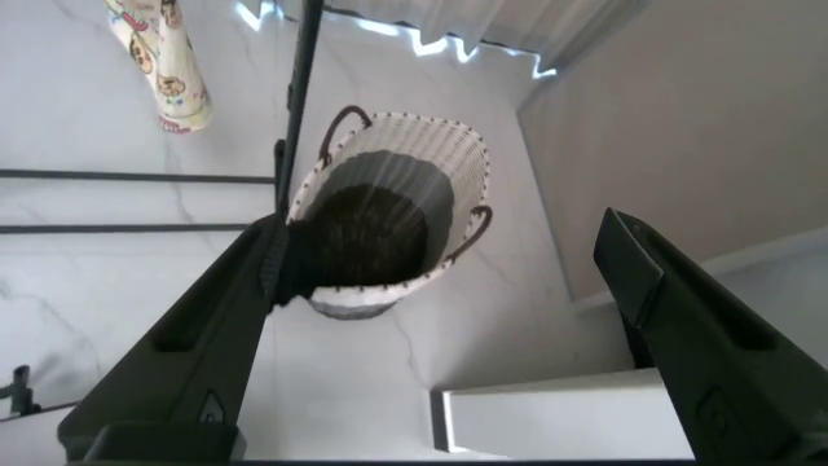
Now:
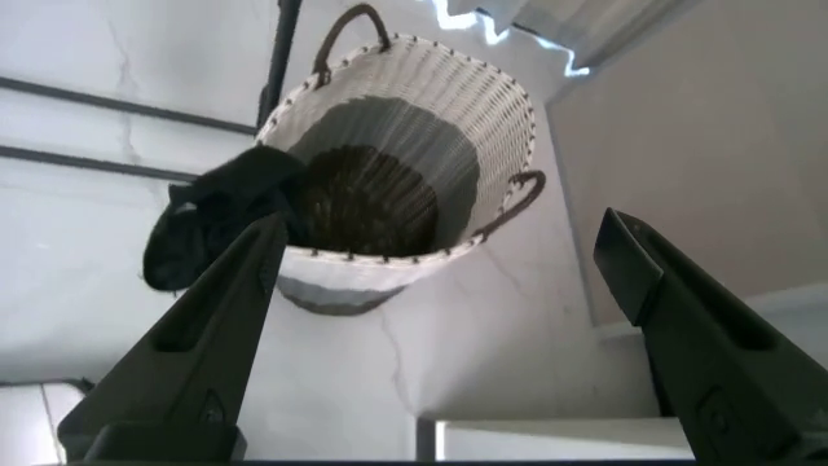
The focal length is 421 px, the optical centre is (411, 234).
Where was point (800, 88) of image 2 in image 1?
[709, 95]
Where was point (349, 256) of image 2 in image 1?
[361, 289]
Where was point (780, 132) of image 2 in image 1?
[698, 132]
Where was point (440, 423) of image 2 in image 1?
[446, 393]
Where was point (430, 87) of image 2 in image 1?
[406, 140]
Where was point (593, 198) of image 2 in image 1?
[567, 193]
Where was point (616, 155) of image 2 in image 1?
[578, 154]
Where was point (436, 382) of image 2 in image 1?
[442, 362]
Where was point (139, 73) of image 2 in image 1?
[179, 148]
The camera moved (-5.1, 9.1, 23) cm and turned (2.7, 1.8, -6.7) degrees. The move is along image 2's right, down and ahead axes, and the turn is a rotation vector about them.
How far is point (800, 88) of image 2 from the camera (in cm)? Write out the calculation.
Same point in image 1: (709, 95)
Lens distortion: small
Corrected for the turn = (709, 95) rotated by (-2.7, -1.8, 6.7) degrees = (699, 153)
Shift in x = 699 - 800 = -101 px
Pixels from centre = 699 - 411 = 288 px
Depth = (focal length · move right - pixels from centre · move ahead) / shift = (421 · (-5.1) - 288 · 23) / (-101) = (-2147.1 - 6624) / (-101) = -8771.1 / (-101) = 86.8 cm
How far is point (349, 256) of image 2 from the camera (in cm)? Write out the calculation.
Same point in image 1: (361, 289)
Lens distortion: small
Corrected for the turn = (361, 289) rotated by (-2.7, -1.8, 6.7) degrees = (340, 302)
Shift in y = 302 - 256 = 46 px
Pixels from centre = 302 - 234 = 68 px
Depth = (focal length · move down - pixels from centre · move ahead) / shift = (421 · 9.1 - 68 · 23) / 46 = (3831.1 - 1564) / 46 = 2267.1 / 46 = 49.3 cm
